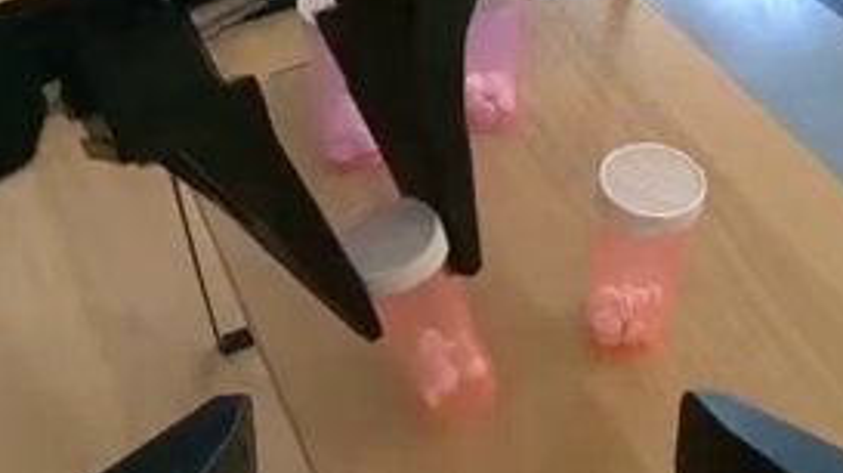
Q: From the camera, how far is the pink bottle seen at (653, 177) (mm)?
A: I'd say 250 millimeters.
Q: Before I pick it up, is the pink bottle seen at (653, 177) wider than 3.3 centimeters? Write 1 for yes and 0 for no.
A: 0
